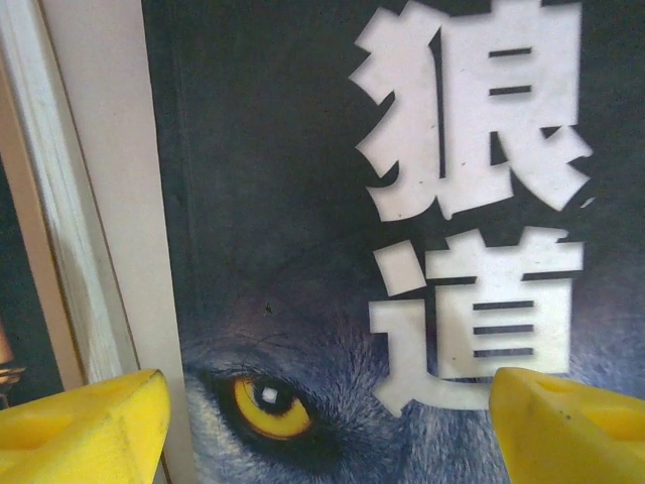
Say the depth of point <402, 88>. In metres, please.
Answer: 0.086 m
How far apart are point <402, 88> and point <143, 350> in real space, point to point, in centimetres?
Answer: 9.8 cm
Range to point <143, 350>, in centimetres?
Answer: 11.3 cm
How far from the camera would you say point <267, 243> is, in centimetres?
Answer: 9.4 cm
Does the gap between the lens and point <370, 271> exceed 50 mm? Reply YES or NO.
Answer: YES
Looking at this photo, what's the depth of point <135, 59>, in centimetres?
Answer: 10.3 cm
